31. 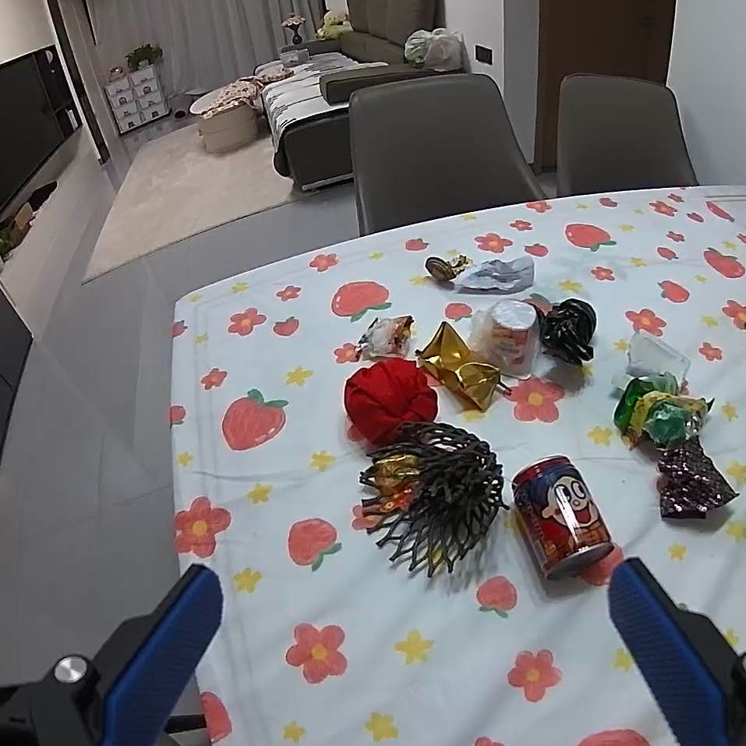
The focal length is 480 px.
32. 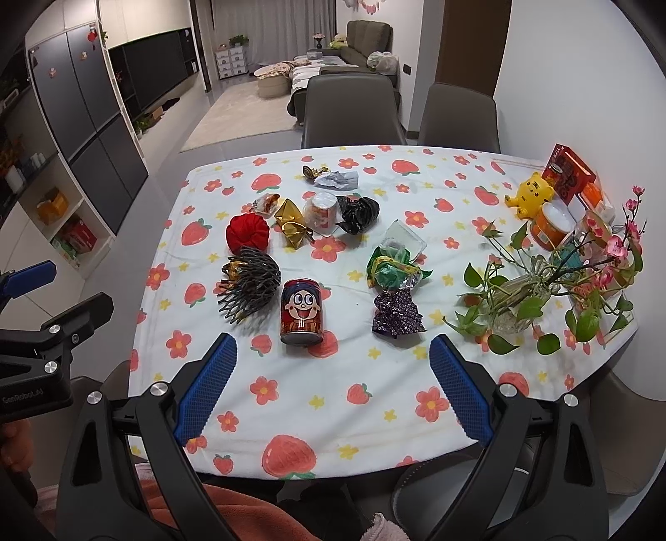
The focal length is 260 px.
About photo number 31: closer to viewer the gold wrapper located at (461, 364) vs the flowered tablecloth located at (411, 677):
flowered tablecloth
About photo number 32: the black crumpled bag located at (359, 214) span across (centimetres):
7.6
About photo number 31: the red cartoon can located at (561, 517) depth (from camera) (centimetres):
36.4
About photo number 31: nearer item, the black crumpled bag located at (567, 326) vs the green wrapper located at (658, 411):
green wrapper
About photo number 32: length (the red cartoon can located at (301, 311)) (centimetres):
10.2
